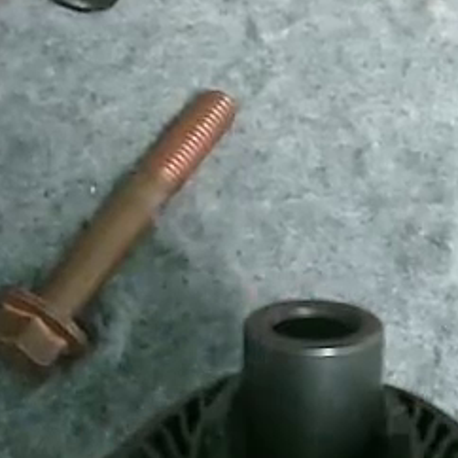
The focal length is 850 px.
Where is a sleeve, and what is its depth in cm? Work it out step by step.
Location: (315, 356)
Endpoints: (231, 445), (380, 443)
Size in the image = sqrt((380 - 231)**2 + (445 - 443)**2) = 149 px
Physical size ~ 2.1 cm
Depth = focal length * physical size / size in the image = 850 * 2.1 / 149 = 12.0 cm
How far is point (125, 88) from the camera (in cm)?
19.5
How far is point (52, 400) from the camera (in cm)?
16.3
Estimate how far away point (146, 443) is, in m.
0.11
